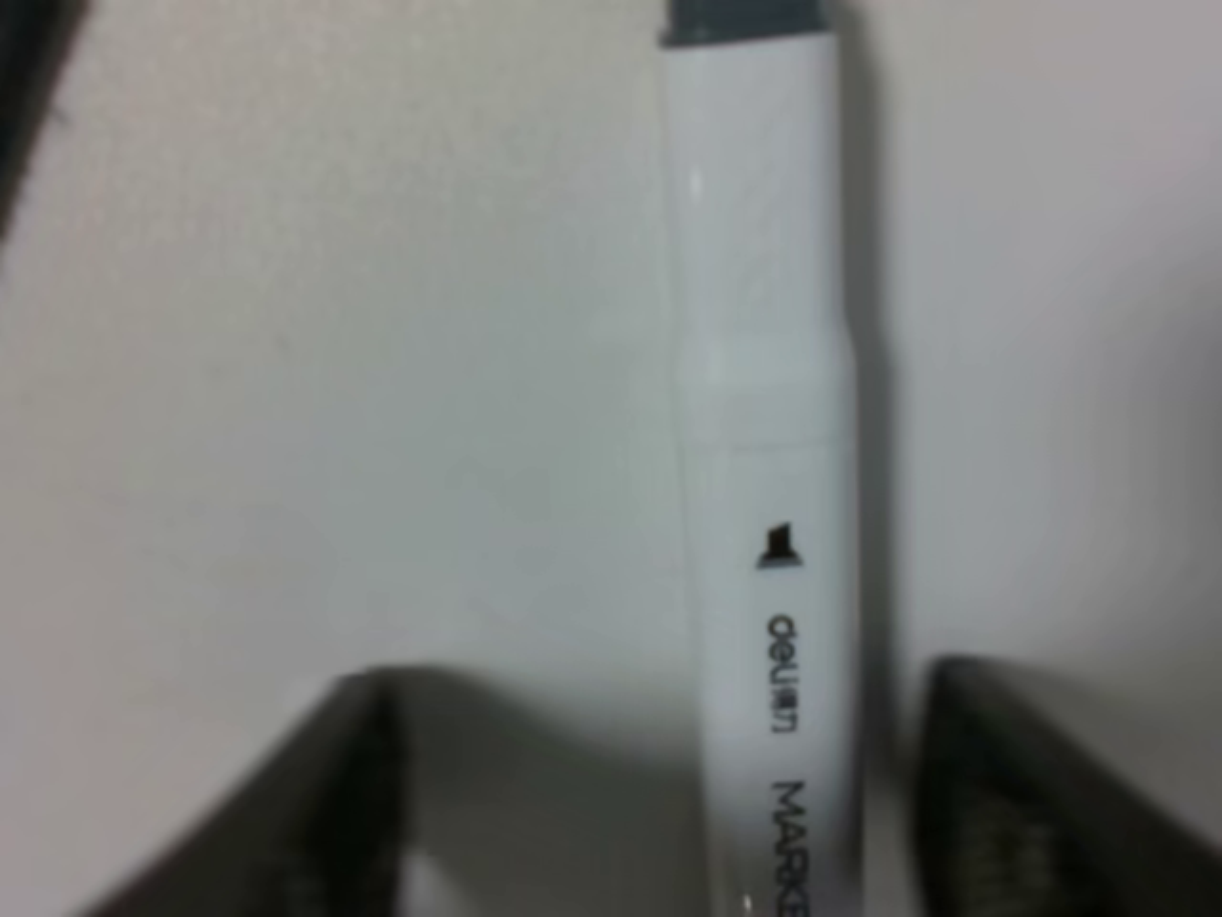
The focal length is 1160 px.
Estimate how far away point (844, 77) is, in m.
0.10
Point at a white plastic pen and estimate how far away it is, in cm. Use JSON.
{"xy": [753, 100], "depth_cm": 8.7}
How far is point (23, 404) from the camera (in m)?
0.11
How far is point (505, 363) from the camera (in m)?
0.11
